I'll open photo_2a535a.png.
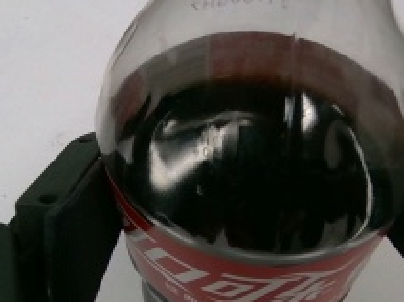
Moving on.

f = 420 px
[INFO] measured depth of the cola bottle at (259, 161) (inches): 2.7
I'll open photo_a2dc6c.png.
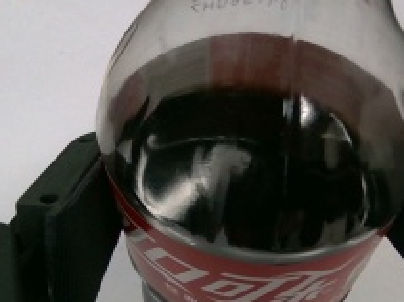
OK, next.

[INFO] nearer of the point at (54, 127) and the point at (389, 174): point at (389, 174)
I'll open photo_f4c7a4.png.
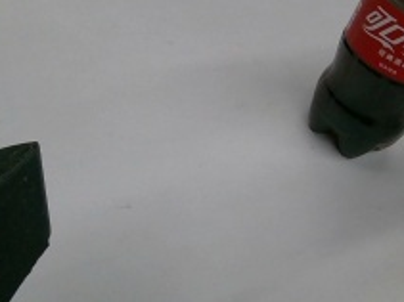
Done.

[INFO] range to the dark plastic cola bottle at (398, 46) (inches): 7.7
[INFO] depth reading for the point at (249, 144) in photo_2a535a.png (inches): 2.7
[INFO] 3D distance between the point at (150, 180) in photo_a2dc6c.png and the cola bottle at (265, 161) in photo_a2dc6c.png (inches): 0.8
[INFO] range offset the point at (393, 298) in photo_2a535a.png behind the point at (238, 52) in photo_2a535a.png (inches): 4.2
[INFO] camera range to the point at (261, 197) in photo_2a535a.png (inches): 2.7
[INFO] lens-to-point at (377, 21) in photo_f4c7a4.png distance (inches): 7.9
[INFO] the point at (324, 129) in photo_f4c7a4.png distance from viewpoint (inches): 10.2
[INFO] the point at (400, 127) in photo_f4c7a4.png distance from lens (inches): 9.4
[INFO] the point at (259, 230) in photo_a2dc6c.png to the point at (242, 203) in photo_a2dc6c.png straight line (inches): 0.2
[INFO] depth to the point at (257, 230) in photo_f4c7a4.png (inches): 8.4
